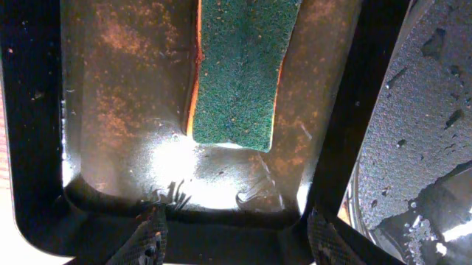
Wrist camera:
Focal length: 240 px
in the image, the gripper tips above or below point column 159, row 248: above
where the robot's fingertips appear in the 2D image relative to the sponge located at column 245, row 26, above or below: below
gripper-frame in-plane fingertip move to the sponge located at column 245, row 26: 0.4 centimeters to the right; 6.7 centimeters up
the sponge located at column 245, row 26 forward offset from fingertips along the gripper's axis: 6.1 centimeters
